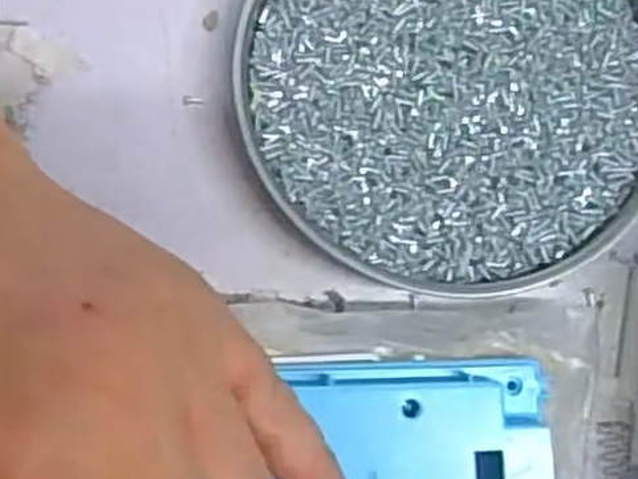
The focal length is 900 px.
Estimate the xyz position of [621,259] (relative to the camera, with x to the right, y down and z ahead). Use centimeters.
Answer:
(9.9, 0.6, 29.4)

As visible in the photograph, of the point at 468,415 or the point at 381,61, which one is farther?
the point at 381,61

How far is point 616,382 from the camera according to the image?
0.28 meters

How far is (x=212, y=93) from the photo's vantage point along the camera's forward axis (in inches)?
11.64

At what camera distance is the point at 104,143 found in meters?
0.29

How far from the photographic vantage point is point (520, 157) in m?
0.29

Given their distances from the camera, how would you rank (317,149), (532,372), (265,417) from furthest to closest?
(317,149) > (532,372) > (265,417)

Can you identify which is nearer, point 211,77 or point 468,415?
point 468,415

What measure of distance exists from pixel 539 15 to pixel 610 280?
90mm

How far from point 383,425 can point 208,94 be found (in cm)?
12.7

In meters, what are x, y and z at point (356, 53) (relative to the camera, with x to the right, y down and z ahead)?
(0.012, -0.061, 0.291)

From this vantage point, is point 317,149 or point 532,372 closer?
point 532,372

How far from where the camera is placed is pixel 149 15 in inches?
11.80

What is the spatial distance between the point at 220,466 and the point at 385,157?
12.9cm

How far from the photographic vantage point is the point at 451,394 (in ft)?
0.75

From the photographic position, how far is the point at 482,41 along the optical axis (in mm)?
295

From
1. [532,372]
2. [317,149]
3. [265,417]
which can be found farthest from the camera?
[317,149]

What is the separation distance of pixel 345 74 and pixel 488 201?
6.1 centimetres

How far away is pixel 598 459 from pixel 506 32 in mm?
140

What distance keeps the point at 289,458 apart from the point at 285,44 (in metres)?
0.14

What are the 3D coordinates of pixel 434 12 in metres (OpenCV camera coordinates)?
(0.038, -0.075, 0.293)

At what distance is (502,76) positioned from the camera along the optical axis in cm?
29.3

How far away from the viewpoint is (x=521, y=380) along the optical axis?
24.0cm
